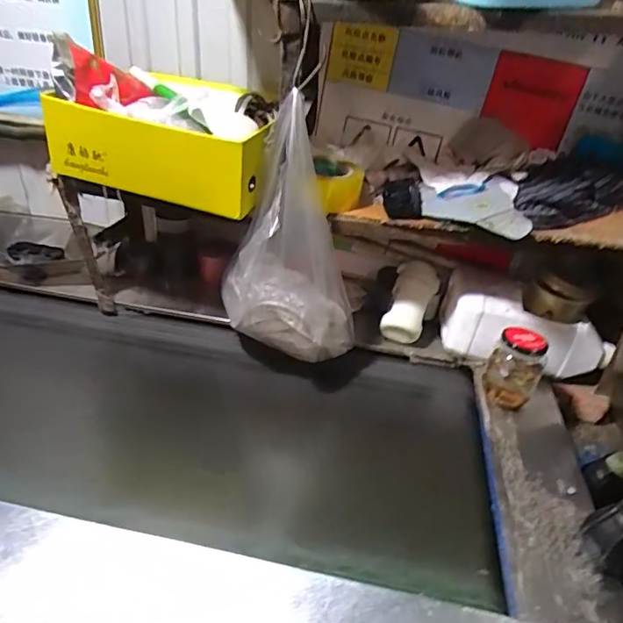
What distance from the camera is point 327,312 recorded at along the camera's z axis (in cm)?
86.9

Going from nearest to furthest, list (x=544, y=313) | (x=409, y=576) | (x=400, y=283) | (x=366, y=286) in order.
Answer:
1. (x=409, y=576)
2. (x=544, y=313)
3. (x=400, y=283)
4. (x=366, y=286)

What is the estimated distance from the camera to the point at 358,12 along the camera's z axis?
70.4 cm

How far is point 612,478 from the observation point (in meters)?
0.743

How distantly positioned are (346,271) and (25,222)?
0.722 metres

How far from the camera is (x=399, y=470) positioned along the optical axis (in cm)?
83.4

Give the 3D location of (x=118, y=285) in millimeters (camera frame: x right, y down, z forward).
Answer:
(-393, -53, 1085)

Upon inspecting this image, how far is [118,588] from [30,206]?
36.77 inches

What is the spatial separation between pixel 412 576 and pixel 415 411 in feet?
1.024

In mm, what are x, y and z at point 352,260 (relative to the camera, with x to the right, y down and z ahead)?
(87, -110, 1141)

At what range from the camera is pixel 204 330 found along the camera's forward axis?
3.303 ft

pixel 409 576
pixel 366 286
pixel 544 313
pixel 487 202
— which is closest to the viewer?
pixel 409 576

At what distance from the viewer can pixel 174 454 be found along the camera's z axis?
2.834ft

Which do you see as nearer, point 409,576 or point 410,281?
point 409,576

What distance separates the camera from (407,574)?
2.025 ft

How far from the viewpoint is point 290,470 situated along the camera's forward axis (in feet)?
2.845

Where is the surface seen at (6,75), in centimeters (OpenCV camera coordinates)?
(-58.3, -45.2, 101.7)

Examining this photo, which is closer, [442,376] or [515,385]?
[515,385]

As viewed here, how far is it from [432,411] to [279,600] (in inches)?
17.18

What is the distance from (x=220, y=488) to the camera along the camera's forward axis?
858mm

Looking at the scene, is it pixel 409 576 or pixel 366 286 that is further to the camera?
pixel 366 286

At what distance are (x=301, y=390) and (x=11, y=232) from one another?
2.524ft

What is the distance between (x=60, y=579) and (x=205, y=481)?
1.067 ft
